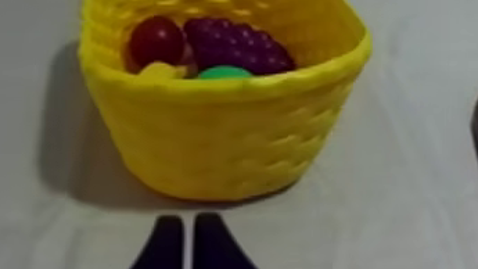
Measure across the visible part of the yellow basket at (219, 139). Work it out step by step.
True size ≈ 16.9 cm
Opposite edges: (82, 68), (360, 68)
Size in pixels = 360 - 82 = 278 px
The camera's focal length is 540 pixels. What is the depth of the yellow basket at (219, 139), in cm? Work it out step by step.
Depth = focal length × true size / size in pixels = 540 × 16.9 / 278 = 32.8 cm
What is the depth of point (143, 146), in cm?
34.1
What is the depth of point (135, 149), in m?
0.348
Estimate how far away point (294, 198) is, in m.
0.376
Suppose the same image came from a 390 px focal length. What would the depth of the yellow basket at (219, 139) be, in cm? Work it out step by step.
Depth = focal length × true size / size in pixels = 390 × 16.9 / 278 = 23.7 cm
